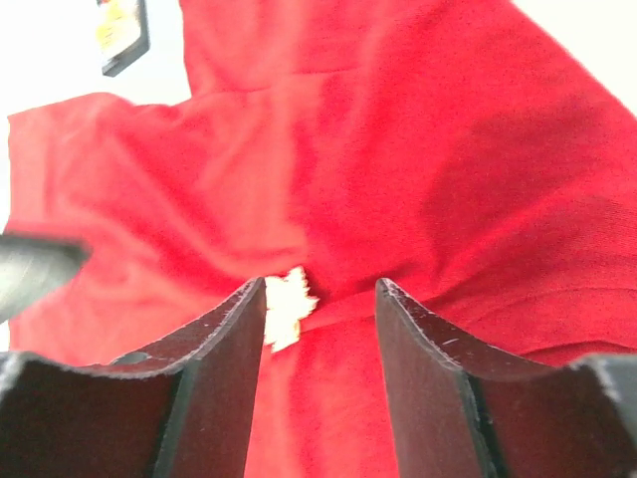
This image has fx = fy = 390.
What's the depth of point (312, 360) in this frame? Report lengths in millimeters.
203 millimeters.
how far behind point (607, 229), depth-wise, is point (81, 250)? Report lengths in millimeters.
62 millimeters.
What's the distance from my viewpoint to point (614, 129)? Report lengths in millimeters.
123 millimeters.
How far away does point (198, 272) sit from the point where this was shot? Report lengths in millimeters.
256 millimeters.
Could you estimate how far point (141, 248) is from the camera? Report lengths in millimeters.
296 millimeters.
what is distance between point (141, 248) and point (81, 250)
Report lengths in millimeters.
116 millimeters.
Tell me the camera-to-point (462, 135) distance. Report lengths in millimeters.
152 millimeters.
